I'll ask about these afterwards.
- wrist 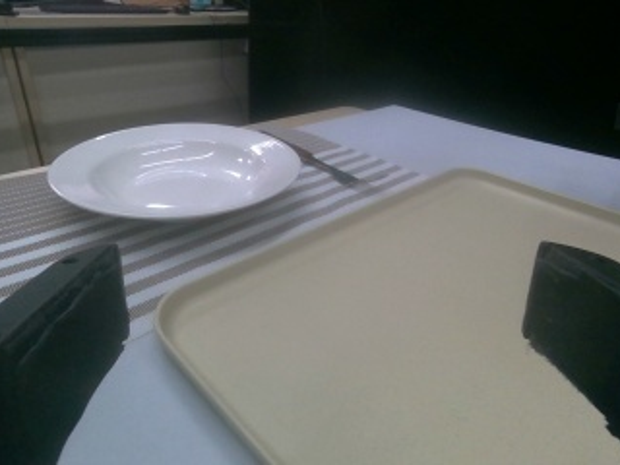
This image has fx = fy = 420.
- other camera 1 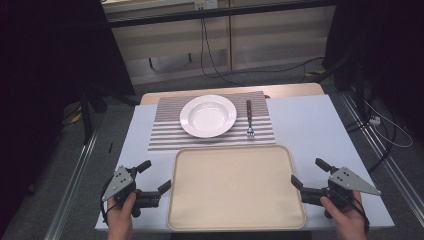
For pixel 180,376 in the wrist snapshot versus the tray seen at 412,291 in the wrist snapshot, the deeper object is the tray seen at 412,291 in the wrist snapshot.
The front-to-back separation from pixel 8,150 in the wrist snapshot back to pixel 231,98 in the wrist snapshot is 560 millimeters.
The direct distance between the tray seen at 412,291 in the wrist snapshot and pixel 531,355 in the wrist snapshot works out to 74 millimeters.
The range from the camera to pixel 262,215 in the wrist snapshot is 354 millimeters.
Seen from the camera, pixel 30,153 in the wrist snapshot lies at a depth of 1308 millimeters.
